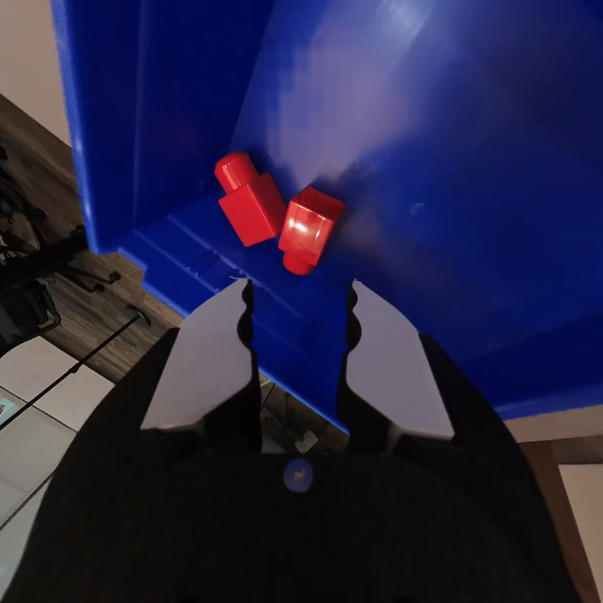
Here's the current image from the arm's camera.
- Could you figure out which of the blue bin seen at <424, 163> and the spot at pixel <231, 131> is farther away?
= spot at pixel <231, 131>
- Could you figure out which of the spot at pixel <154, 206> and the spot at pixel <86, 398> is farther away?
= spot at pixel <86, 398>
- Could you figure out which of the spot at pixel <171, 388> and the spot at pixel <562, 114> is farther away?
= spot at pixel <562, 114>
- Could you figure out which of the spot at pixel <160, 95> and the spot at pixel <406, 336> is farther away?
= spot at pixel <160, 95>
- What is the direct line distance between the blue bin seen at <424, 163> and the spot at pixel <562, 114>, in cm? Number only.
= 5.8
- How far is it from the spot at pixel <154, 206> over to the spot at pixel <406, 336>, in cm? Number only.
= 16.8
